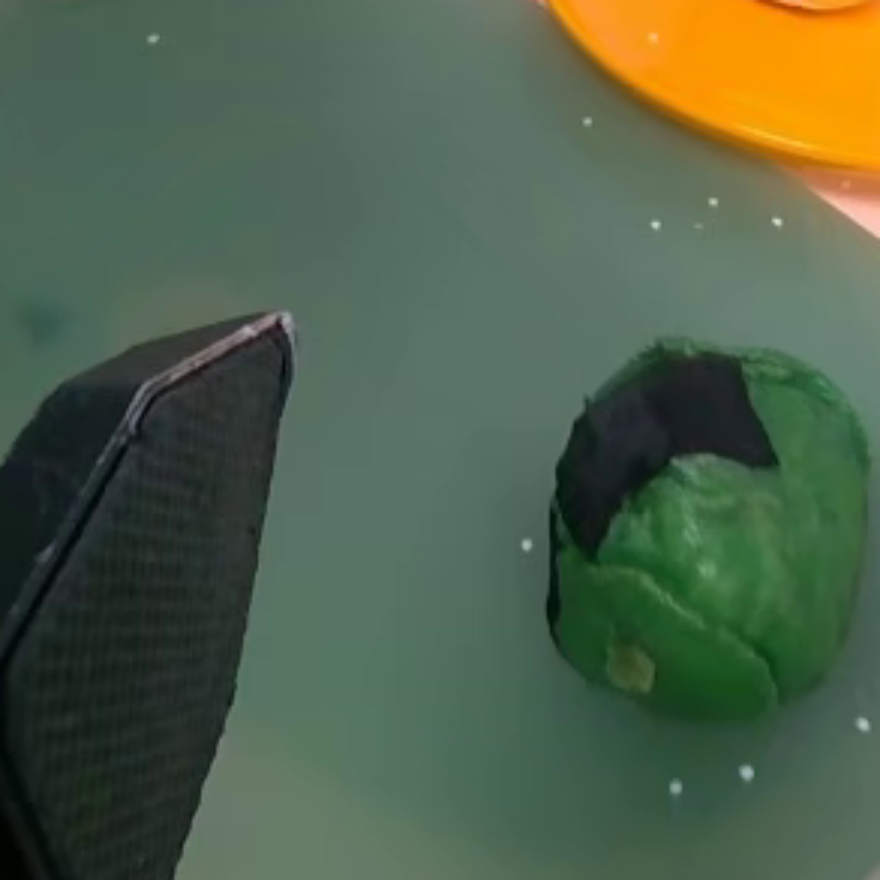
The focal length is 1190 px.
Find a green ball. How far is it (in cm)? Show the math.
Position in the image: (713, 476)
Edges: (684, 714), (731, 351)
Size in pixels = √((731 - 684)² + (714 - 351)²) = 366 px
Physical size ≈ 5.8 cm
Depth = focal length × physical size / size in pixels = 1190 × 5.8 / 366 = 18.9 cm
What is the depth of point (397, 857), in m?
0.183
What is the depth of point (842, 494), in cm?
18.6
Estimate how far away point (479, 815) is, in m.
0.189
